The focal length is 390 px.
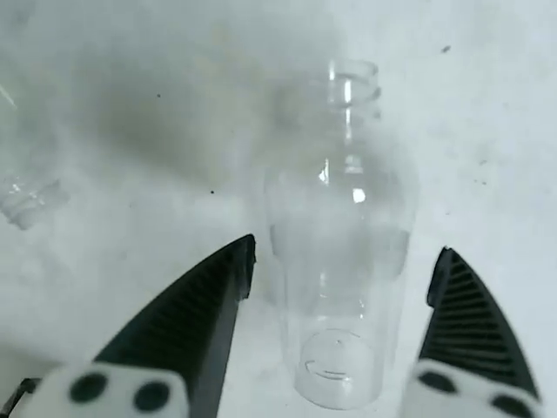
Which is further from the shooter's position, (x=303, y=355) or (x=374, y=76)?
(x=303, y=355)

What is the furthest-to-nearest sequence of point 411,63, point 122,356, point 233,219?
1. point 233,219
2. point 411,63
3. point 122,356

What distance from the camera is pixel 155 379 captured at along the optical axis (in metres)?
0.08

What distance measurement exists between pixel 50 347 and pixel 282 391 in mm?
122

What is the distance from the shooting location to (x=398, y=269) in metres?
0.15

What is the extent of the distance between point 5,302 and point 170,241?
0.10m

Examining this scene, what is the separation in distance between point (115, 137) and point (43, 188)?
1.62 inches

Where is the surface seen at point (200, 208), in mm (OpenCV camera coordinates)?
(-33, 0, 147)

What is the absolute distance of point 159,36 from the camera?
4.61 inches

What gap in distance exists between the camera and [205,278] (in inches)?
4.38

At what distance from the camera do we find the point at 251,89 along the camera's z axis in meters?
0.12

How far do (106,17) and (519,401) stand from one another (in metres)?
0.14

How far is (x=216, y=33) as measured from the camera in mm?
115

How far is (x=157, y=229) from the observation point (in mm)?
155

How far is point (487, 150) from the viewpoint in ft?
0.40

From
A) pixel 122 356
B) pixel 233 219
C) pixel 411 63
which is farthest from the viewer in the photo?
pixel 233 219

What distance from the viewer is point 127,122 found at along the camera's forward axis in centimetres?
13.3

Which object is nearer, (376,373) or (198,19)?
(198,19)

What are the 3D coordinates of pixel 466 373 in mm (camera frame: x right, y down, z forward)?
(37, 33, 80)

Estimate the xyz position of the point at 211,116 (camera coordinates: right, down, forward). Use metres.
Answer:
(-0.025, -0.030, 0.128)

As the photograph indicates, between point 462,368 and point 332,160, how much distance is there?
73mm

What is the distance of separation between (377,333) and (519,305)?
0.185ft

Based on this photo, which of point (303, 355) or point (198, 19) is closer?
point (198, 19)
